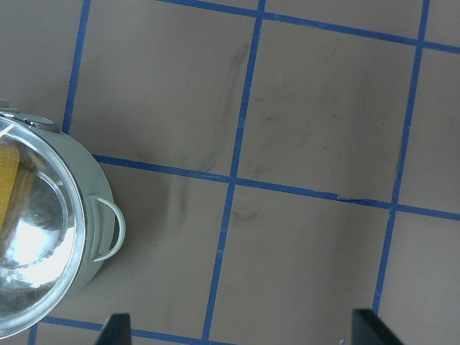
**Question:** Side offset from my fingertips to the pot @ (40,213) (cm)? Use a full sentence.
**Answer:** Measured left/right from the fingertips, the pot @ (40,213) sits 23.4 centimeters left.

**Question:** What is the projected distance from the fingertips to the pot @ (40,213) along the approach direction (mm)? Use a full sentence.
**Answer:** For the fingertips to be even with the pot @ (40,213), the arm must advance 309 millimeters.

